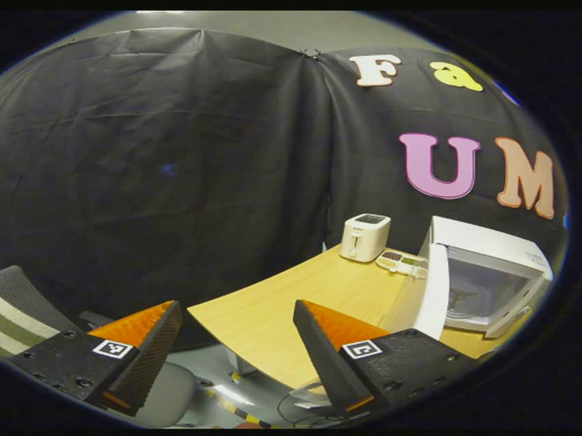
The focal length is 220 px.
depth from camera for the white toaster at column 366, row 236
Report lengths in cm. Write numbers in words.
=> Sixty-six centimetres.
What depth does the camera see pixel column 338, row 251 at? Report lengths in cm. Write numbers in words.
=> Seventy-eight centimetres.
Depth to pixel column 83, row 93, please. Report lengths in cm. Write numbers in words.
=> Twenty-nine centimetres.
